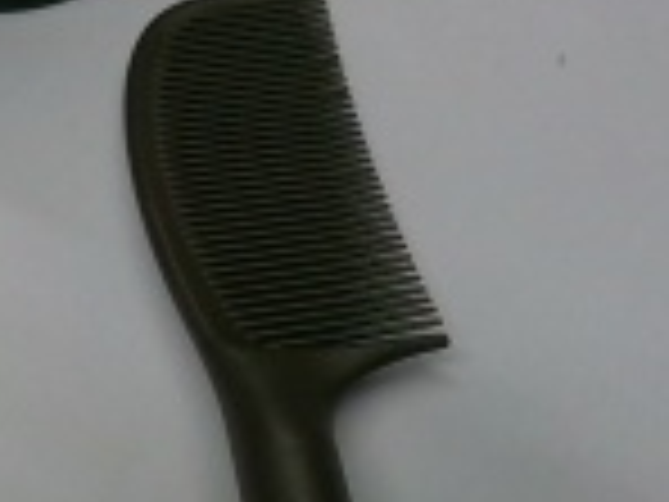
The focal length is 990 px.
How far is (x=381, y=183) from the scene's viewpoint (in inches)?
8.41

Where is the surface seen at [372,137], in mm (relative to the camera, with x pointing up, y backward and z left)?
(24, -220, -7)

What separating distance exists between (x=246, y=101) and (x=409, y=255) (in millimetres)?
52

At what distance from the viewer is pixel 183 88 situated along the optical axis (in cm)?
22.1

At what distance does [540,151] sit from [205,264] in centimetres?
7.7

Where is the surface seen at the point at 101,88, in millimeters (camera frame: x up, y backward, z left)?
(37, -225, 54)

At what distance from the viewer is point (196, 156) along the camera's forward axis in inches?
8.26

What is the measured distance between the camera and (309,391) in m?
0.178

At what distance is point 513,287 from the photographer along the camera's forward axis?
201mm

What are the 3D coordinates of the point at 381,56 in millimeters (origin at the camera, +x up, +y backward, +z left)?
(44, -234, -10)

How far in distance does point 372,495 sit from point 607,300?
6.2 cm

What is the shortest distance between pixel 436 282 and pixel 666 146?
61 millimetres

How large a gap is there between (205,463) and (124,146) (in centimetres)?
7.7

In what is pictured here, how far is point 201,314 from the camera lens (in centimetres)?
18.6

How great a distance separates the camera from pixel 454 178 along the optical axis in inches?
8.48

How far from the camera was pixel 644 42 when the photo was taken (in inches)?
9.43

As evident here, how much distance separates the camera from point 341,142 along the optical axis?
21.8cm

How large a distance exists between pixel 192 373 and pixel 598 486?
76 mm
